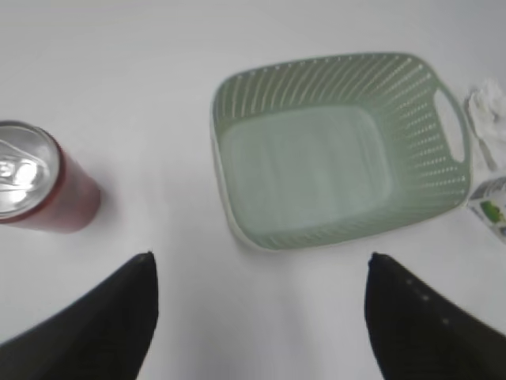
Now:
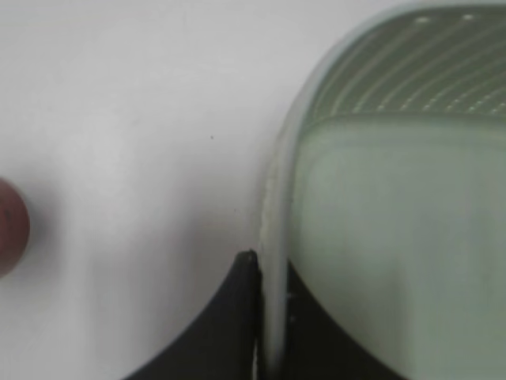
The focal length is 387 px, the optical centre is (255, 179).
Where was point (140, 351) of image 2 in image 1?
[178, 251]
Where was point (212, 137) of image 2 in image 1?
[200, 117]
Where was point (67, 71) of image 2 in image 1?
[108, 92]
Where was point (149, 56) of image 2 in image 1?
[154, 76]
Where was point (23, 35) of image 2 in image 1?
[79, 75]
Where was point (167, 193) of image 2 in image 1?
[178, 155]
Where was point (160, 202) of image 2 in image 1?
[175, 160]
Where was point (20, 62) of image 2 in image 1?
[80, 91]
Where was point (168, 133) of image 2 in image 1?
[173, 119]
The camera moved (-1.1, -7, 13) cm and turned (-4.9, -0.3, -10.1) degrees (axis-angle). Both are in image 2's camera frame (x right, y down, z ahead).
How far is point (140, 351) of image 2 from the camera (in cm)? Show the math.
In image 1: (178, 251)
Lens distortion: small
Corrected for the turn = (178, 251) rotated by (4.9, 0.3, 10.1) degrees = (172, 203)
Disparity in y = 203 - 351 = -148 px
Pixels from centre = 203 - 179 = 24 px
Depth = (focal length * move down - pixels from centre * move ahead) / disparity = (387 * (-7) - 24 * 13) / (-148) = (-2709 - 312) / (-148) = -3021 / (-148) = 20.4 cm
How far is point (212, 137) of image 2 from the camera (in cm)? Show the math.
In image 1: (200, 117)
Lens distortion: small
Corrected for the turn = (200, 117) rotated by (4.9, 0.3, 10.1) degrees = (216, 74)
Disparity in y = 74 - 137 = -63 px
Pixels from centre = 74 - 179 = -105 px
Depth = (focal length * move down - pixels from centre * move ahead) / disparity = (387 * (-7) - (-105) * 13) / (-63) = (-2709 - (-1365)) / (-63) = -1344 / (-63) = 21.3 cm
